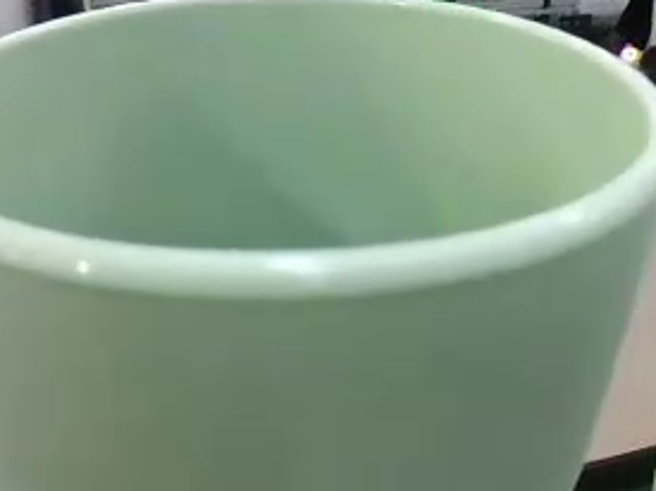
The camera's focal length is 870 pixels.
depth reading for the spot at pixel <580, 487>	0.38 m
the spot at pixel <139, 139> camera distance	0.11 m
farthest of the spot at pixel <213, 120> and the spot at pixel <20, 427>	the spot at pixel <213, 120>
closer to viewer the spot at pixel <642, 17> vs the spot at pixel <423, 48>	the spot at pixel <423, 48>
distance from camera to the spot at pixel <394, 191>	0.12 m
